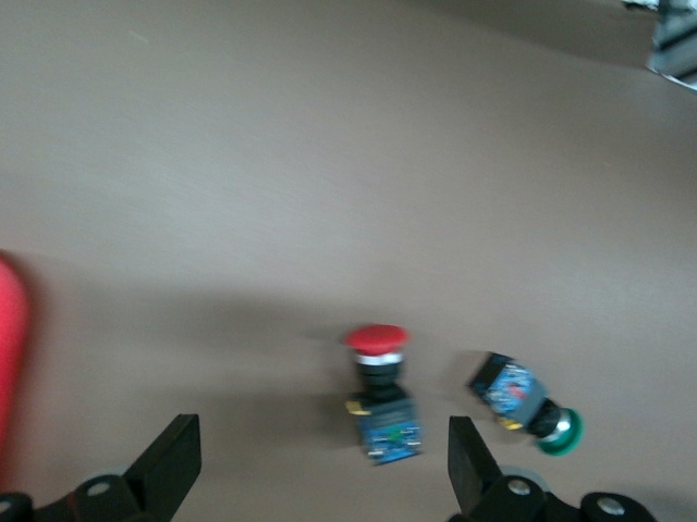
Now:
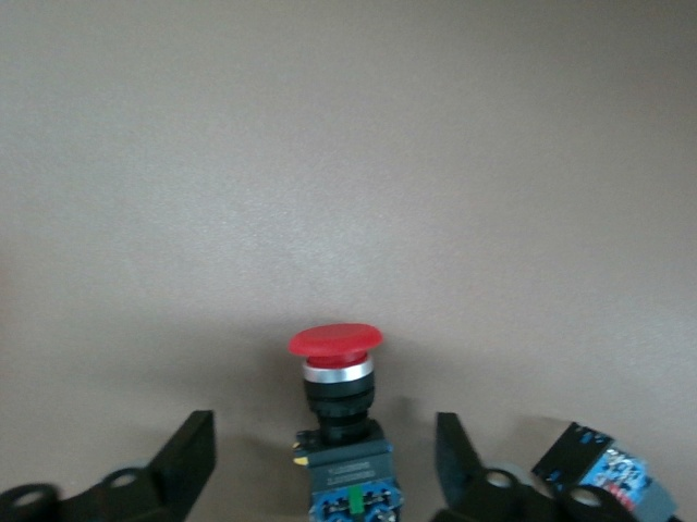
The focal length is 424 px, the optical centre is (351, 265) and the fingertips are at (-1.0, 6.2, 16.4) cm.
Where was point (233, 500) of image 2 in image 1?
[299, 433]
